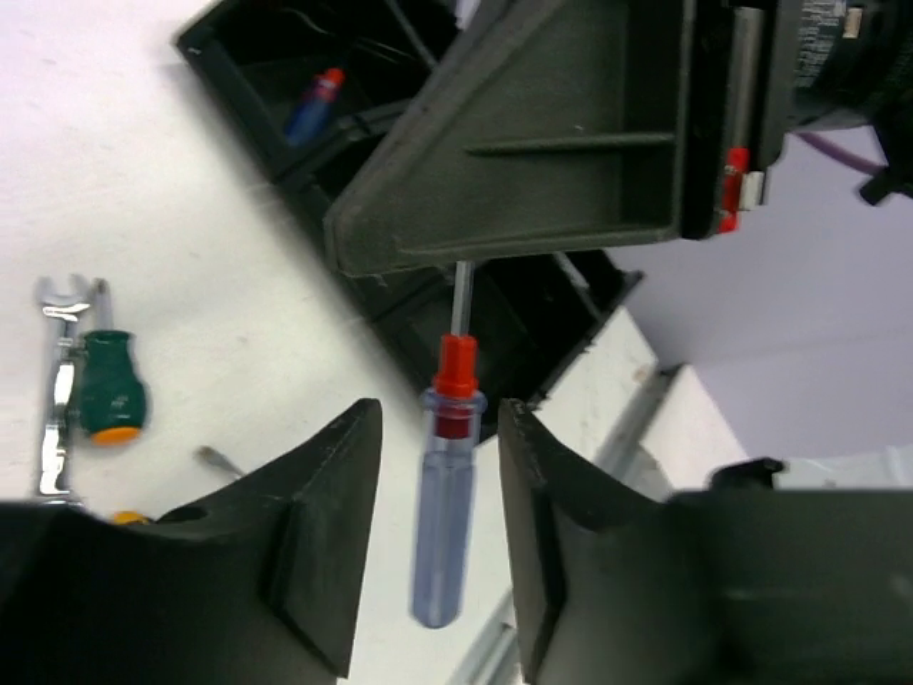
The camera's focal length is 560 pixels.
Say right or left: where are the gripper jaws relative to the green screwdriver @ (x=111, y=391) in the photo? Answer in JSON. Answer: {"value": "right"}
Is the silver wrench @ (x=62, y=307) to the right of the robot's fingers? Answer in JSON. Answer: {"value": false}
